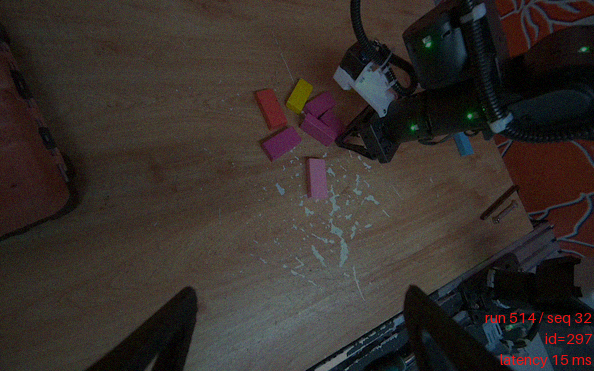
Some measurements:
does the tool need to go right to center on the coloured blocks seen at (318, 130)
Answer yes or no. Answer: yes
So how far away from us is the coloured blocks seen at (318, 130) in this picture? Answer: 34.3 centimeters, roughly.
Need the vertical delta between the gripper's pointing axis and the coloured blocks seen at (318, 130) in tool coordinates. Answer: Target offset 0.1 centimeters up.
